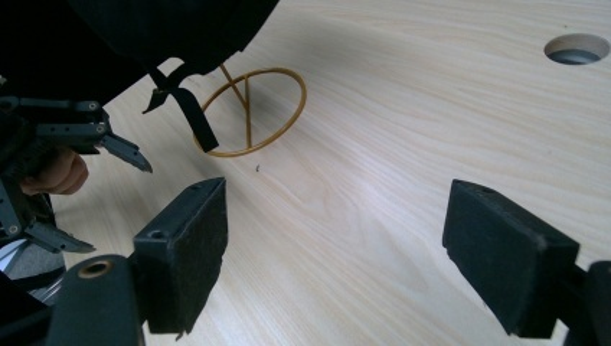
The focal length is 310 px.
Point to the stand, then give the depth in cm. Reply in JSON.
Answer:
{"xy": [248, 123], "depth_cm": 39.2}

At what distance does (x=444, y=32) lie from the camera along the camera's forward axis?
37.4cm

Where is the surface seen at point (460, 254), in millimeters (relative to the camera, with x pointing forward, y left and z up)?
(91, -45, -24)

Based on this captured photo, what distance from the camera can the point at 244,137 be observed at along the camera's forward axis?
0.380m

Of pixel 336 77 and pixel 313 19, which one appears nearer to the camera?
pixel 336 77

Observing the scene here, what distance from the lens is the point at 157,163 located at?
40.8 centimetres

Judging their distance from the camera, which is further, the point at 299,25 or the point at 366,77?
the point at 299,25

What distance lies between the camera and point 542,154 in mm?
248

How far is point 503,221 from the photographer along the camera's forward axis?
0.073m

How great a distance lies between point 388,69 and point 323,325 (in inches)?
11.14

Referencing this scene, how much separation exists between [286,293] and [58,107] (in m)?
0.241

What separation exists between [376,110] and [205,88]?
0.275 metres

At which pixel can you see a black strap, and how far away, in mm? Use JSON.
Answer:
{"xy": [190, 120], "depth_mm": 301}

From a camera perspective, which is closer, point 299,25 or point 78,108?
point 78,108

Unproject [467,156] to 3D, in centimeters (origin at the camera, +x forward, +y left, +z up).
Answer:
(26.8, -14.0, 1.4)

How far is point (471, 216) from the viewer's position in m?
0.086

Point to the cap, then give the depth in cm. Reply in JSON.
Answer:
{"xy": [166, 28], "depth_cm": 24.2}

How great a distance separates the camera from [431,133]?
294mm

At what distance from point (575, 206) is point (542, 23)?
22.3 cm

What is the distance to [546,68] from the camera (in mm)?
294

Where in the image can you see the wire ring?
[290,121]
